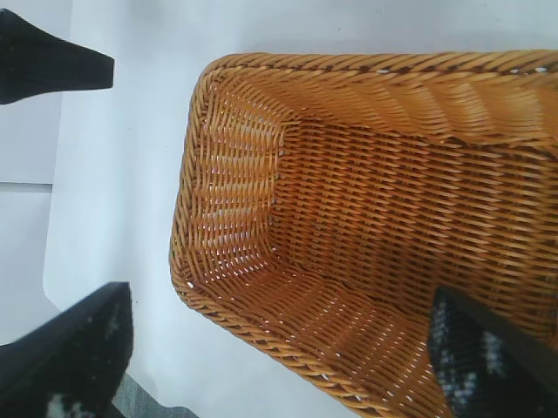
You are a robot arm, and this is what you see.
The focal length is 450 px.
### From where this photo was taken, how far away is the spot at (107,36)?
57.7 cm

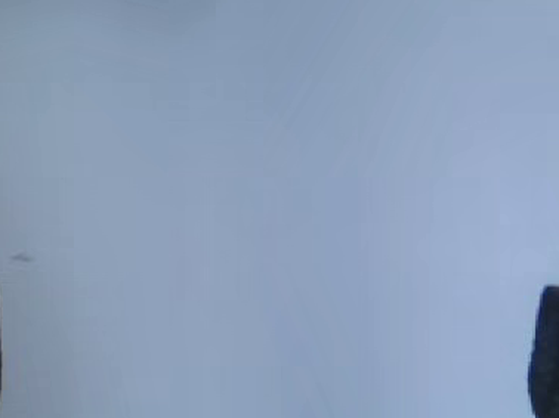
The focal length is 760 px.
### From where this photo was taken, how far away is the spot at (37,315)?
30.4 cm

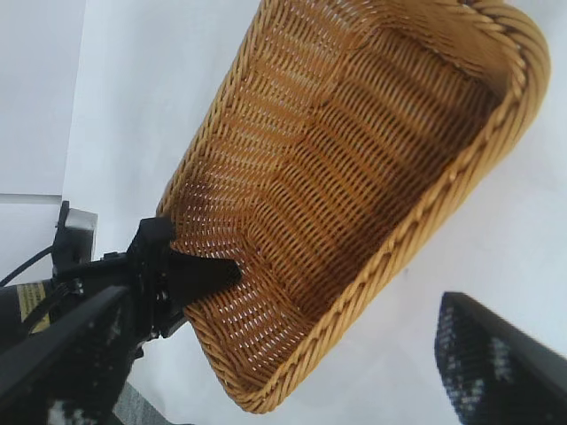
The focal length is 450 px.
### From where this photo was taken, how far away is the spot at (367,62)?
33.8 cm

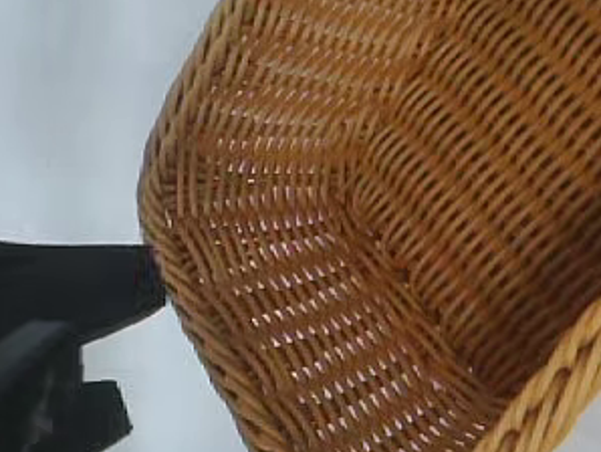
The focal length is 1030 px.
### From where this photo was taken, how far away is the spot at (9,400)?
10.6 cm

